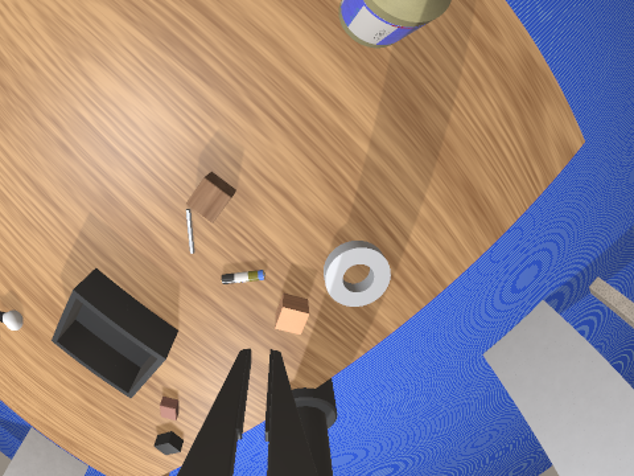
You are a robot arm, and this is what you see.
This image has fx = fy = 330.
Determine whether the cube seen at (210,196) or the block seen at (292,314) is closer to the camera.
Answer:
The cube
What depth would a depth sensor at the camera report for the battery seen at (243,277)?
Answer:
323 mm
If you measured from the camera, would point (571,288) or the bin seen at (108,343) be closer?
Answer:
The bin seen at (108,343)
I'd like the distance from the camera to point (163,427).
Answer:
421 mm
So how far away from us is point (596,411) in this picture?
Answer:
885 mm
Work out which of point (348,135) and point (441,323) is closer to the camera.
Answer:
Point (348,135)
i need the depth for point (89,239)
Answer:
303 mm
